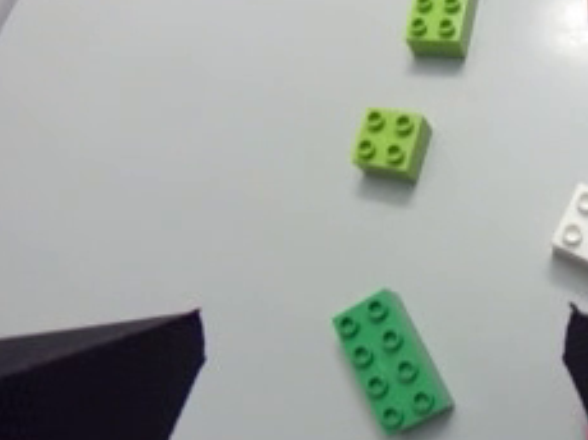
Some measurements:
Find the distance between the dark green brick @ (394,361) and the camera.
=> Approximately 26 cm
